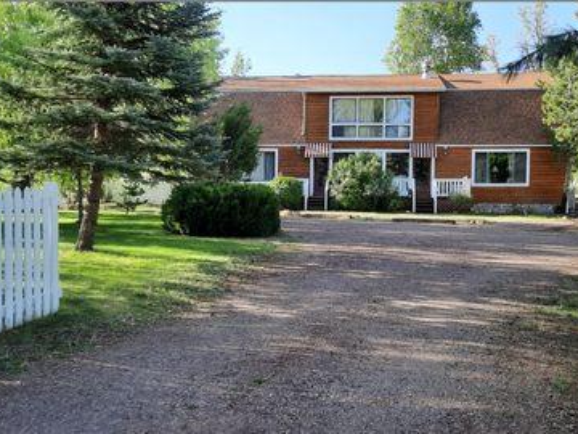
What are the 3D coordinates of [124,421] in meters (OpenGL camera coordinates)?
(-1.03, -1.29, -4.96)

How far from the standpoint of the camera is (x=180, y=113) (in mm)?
15077

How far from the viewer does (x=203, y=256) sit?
13270mm

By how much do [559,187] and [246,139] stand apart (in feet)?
45.9

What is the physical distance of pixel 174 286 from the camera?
10246 millimetres

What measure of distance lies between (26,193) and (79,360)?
219cm

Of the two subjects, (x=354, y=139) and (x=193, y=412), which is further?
(x=354, y=139)

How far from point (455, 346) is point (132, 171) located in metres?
8.34

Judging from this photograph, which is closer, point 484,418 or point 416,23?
point 484,418

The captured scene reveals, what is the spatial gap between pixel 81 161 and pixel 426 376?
915 cm

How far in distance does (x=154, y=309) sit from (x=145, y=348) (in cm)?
183

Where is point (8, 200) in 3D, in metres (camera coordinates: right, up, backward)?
(-2.67, 0.16, -7.53)

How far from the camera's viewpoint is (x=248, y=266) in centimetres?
1271

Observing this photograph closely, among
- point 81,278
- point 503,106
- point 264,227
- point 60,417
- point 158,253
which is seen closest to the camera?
point 60,417

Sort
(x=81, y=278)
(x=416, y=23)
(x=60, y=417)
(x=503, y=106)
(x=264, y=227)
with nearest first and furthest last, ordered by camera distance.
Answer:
(x=60, y=417)
(x=81, y=278)
(x=264, y=227)
(x=503, y=106)
(x=416, y=23)

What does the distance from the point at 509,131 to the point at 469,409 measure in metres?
29.8

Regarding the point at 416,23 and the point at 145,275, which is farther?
the point at 416,23

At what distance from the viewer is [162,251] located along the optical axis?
45.5ft

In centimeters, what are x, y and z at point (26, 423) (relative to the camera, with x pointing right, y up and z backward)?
(-163, -128, -490)

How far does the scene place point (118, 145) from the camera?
1458cm

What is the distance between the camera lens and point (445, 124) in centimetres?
3449

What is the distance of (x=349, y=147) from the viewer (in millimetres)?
35085

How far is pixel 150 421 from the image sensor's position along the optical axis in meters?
4.96
